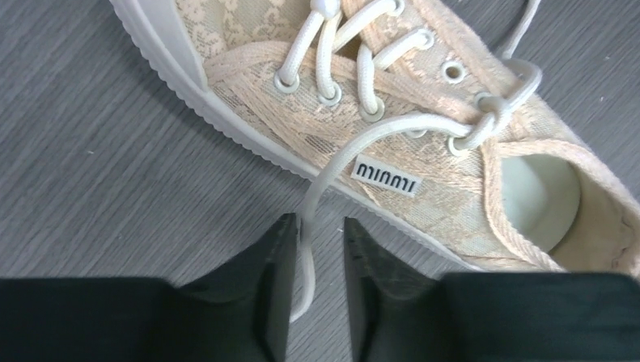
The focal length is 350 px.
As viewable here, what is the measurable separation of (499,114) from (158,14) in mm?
114

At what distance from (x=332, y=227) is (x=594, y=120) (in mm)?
174

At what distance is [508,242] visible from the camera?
0.13 m

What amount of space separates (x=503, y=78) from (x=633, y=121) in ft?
0.53

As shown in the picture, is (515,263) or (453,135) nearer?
(453,135)

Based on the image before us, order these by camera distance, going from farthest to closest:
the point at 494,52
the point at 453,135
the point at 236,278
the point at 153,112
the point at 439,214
the point at 494,52, the point at 153,112, the point at 439,214, the point at 453,135, the point at 236,278

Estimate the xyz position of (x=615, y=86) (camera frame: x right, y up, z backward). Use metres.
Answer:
(0.179, 0.058, -0.207)

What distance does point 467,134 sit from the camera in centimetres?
11.0

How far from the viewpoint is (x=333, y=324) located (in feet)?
0.68

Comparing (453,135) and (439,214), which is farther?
(439,214)

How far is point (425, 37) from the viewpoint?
4.70 inches

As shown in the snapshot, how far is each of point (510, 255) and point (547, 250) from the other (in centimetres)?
5.1

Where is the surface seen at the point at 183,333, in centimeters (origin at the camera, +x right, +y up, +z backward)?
(-1.6, -1.7, -4.0)

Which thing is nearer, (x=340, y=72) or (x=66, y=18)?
(x=340, y=72)

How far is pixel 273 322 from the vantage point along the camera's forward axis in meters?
0.08

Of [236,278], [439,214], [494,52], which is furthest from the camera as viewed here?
[494,52]

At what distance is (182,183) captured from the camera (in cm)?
17.2

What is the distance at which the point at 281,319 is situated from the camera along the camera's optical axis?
101mm

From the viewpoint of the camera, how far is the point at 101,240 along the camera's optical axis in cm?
17.1

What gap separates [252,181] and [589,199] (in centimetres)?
15.8

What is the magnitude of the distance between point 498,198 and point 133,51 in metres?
0.16

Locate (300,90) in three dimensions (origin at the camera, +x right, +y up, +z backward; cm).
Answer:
(-0.7, 3.2, -12.4)

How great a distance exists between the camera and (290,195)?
18.4 cm
